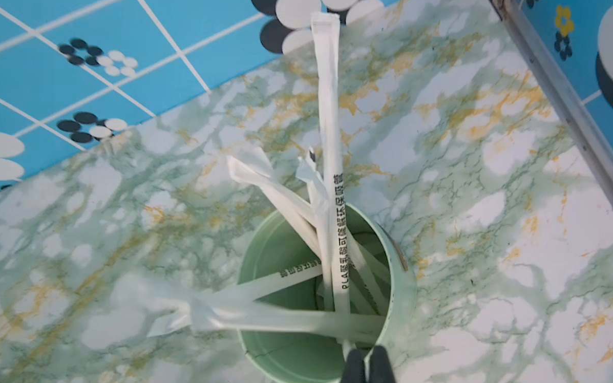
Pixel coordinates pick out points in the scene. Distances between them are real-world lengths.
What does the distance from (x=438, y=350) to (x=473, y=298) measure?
5.5cm

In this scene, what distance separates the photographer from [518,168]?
32.4 cm

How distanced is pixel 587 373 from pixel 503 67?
0.947 ft

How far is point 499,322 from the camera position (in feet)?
0.980

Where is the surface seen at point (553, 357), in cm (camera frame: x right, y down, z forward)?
(21.5, 13.5, 27.8)

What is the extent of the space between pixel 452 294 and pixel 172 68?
414 millimetres

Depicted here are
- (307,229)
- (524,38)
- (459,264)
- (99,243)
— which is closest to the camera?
(307,229)

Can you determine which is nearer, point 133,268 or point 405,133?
point 405,133

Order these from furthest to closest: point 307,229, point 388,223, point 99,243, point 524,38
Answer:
point 99,243 > point 524,38 > point 388,223 > point 307,229

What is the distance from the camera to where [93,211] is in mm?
494

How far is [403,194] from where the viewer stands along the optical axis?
358 millimetres

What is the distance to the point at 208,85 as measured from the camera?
485mm

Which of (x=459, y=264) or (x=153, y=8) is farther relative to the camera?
(x=153, y=8)

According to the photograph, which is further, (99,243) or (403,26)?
(99,243)

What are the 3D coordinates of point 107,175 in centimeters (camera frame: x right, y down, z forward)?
(-26.3, -2.2, 50.4)

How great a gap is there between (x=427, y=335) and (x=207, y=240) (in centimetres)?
26.2

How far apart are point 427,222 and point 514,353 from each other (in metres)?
0.131

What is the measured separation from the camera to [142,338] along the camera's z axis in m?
0.418

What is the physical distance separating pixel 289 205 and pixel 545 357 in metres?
0.263

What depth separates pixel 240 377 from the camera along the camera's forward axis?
369mm

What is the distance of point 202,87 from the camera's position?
0.487 metres

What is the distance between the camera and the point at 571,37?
13.02 inches

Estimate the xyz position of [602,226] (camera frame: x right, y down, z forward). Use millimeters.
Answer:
(276, 31, 286)
